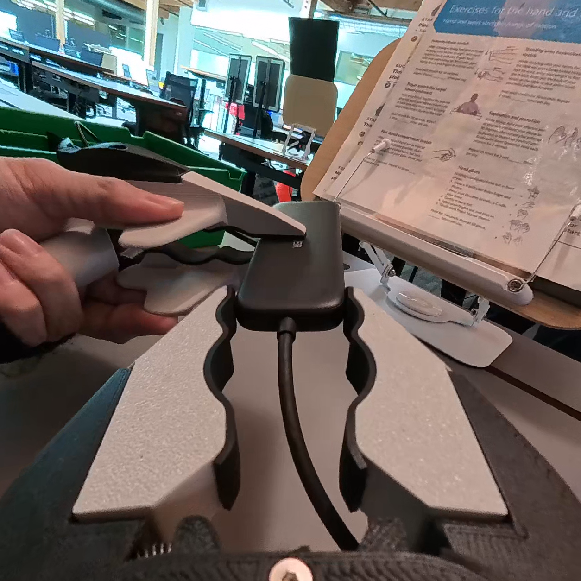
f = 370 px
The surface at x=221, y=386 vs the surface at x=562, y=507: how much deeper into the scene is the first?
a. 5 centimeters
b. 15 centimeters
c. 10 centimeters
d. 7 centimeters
a. 5 centimeters
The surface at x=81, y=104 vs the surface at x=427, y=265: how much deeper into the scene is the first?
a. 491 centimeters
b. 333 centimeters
b. 333 centimeters
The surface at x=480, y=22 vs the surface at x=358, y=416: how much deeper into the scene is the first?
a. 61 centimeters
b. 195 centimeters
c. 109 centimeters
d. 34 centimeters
d. 34 centimeters
